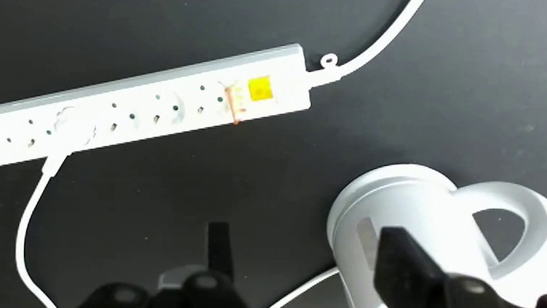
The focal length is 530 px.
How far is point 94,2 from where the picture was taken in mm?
471

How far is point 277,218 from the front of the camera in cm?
56.6

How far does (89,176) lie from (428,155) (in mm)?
341

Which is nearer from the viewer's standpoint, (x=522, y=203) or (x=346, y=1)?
(x=522, y=203)

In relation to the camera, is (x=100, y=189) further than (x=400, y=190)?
Yes

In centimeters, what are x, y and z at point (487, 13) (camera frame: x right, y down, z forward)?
(17.8, -11.7, 48.7)

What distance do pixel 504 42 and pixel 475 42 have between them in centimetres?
2.4

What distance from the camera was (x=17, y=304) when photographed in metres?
0.61

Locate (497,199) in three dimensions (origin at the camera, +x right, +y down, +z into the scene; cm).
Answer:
(18.5, 3.9, 47.0)

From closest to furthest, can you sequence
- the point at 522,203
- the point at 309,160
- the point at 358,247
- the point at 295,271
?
the point at 522,203, the point at 358,247, the point at 309,160, the point at 295,271

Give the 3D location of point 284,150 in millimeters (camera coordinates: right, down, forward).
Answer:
(10, -3, 534)

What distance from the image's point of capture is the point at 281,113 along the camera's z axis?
48.1 centimetres

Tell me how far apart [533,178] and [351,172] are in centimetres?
17.5

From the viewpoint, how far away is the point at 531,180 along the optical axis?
1.827 ft

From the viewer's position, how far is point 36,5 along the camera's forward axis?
18.47 inches

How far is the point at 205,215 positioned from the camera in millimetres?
563

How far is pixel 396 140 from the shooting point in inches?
21.00

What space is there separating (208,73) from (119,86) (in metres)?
0.09

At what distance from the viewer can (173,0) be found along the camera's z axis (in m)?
0.47

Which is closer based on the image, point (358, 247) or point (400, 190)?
point (358, 247)

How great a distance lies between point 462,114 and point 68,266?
445 mm

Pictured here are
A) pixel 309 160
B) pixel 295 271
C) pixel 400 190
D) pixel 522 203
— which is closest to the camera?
pixel 522 203

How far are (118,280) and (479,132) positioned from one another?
41.3 centimetres
